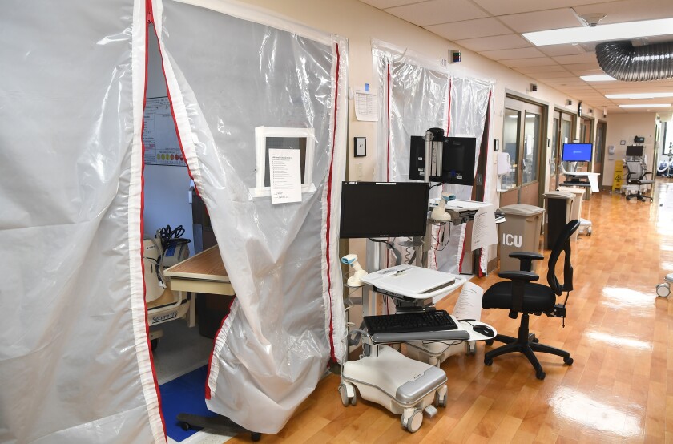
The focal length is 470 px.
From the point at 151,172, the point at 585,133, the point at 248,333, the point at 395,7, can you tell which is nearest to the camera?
the point at 248,333

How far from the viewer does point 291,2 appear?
96.3 inches

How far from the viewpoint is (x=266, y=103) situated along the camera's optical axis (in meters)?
2.28

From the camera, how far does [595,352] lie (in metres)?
3.29

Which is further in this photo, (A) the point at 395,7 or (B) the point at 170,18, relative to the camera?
(A) the point at 395,7

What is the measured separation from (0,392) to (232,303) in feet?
3.21

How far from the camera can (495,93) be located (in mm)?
5137

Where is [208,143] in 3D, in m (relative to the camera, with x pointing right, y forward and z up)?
(-0.54, 1.98, 0.33)

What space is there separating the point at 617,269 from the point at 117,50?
550 centimetres

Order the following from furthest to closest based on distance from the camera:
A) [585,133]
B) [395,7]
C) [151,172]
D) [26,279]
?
[585,133], [151,172], [395,7], [26,279]

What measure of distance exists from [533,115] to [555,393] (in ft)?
16.6

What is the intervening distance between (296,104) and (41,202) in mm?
1334

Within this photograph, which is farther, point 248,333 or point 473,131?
point 473,131

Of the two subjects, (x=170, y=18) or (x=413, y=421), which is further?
(x=413, y=421)

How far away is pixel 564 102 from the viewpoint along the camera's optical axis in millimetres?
8438

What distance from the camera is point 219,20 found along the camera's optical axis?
203 centimetres

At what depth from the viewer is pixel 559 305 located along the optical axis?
299 centimetres

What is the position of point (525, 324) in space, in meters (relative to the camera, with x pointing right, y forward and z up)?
(1.27, 3.14, -0.69)

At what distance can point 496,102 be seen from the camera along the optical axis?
5180 mm

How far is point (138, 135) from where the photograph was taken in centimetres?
174

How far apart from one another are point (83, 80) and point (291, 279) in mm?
1370

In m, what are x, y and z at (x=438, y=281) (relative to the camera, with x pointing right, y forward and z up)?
(0.55, 2.51, -0.32)

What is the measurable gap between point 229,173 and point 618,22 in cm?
334
